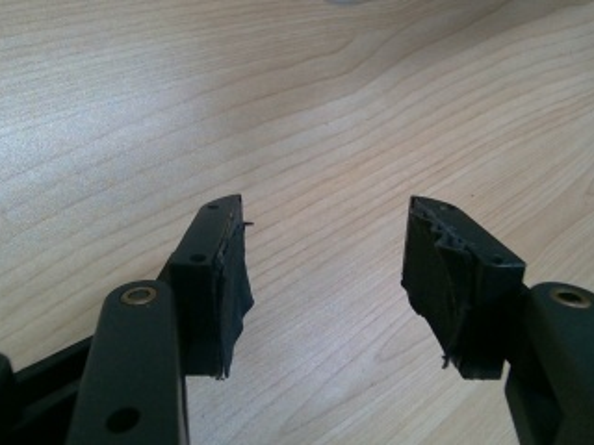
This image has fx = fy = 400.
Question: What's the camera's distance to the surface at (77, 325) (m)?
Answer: 0.121 metres

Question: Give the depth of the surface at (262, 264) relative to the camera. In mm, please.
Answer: 151 millimetres

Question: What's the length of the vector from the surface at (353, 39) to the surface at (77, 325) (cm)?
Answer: 15.5 centimetres

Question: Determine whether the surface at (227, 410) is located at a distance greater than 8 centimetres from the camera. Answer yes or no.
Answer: Yes

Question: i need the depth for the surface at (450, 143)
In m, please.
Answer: 0.201 metres

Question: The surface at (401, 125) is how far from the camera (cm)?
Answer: 18.7 centimetres

